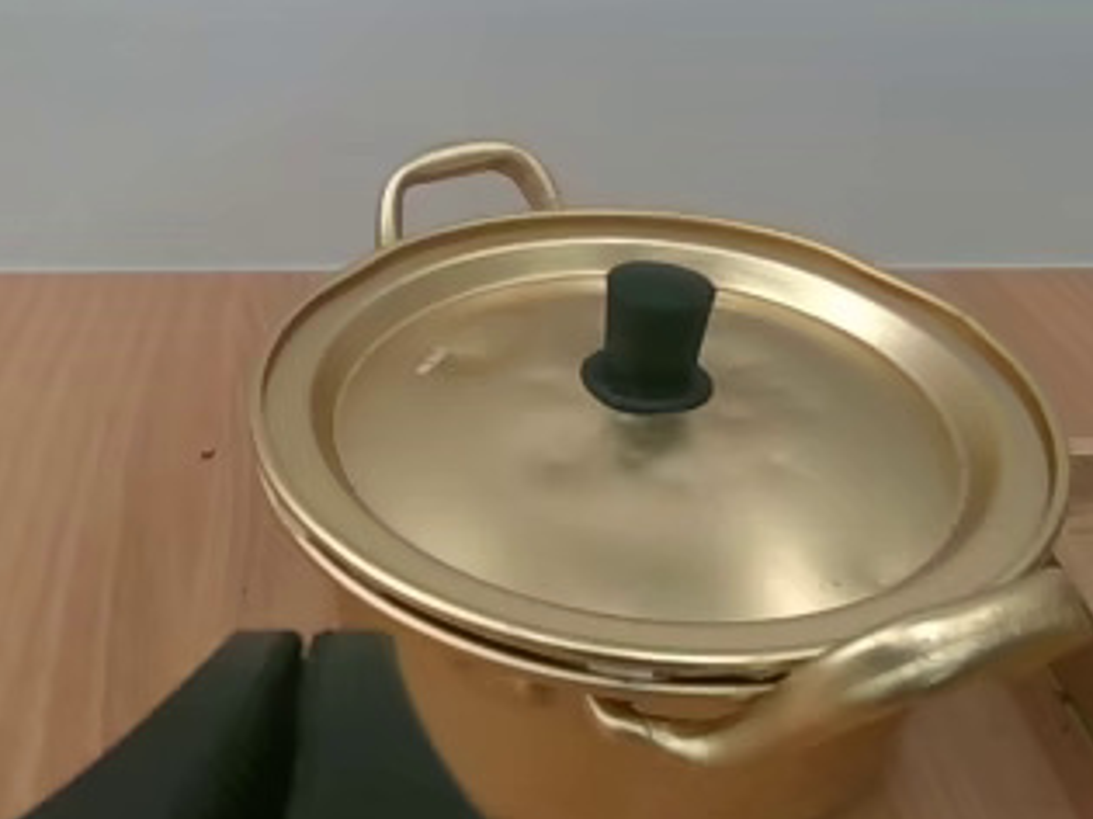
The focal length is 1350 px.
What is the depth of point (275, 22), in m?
0.447
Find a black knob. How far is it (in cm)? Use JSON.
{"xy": [650, 373], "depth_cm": 27.7}
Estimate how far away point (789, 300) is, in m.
0.334
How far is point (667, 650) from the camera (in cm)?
21.9
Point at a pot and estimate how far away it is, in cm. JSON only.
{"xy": [681, 494], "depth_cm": 25.7}
